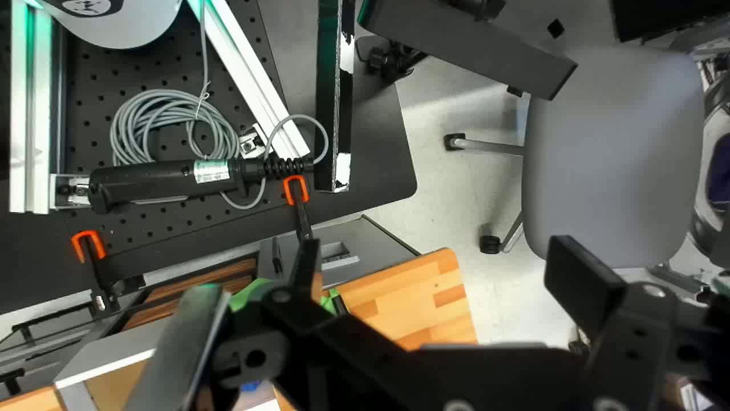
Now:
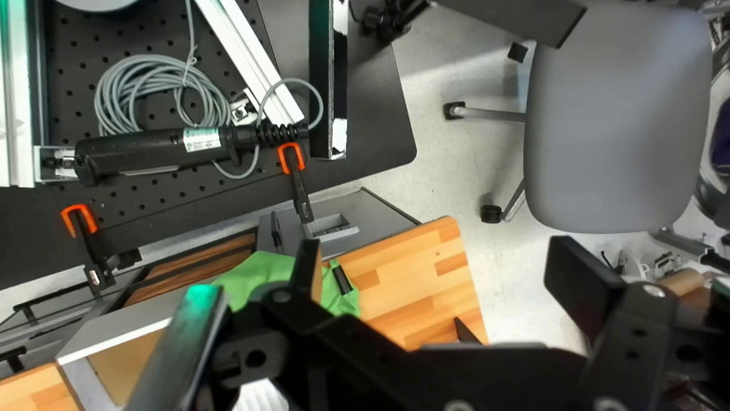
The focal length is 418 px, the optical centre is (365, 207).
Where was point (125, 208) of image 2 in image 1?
[133, 235]
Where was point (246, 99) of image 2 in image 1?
[255, 133]
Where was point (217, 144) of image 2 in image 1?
[225, 176]
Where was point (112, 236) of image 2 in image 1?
[119, 262]
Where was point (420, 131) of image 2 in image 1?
[420, 161]
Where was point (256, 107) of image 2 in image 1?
[264, 141]
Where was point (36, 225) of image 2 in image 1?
[45, 249]
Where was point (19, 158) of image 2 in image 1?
[35, 186]
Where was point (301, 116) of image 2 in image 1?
[307, 151]
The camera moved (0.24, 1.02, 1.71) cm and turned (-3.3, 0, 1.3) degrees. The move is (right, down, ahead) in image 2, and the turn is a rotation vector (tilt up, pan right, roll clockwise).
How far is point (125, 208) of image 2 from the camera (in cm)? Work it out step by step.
Same point in image 1: (133, 235)
Lens distortion: small
Without the rotation = (133, 235) rotated by (3.3, 0, -1.3) degrees = (134, 216)
Parallax in x = 134 - 125 = 9 px, too small to triangulate
Depth ≈ 53.8 cm
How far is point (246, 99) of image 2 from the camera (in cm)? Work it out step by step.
Same point in image 1: (255, 133)
Lens distortion: small
Without the rotation = (255, 133) rotated by (3.3, 0, -1.3) degrees = (252, 110)
Parallax in y = 110 - 99 = 11 px
Pixels from centre = 110 - 207 = -97 px
Depth = (focal length * move down - pixels from centre * move ahead) / parallax = (418 * 1.02 - (-97) * 1.71) / 11 = (426.36 - (-165.87)) / 11 = 592.23 / 11 = 53.8 cm
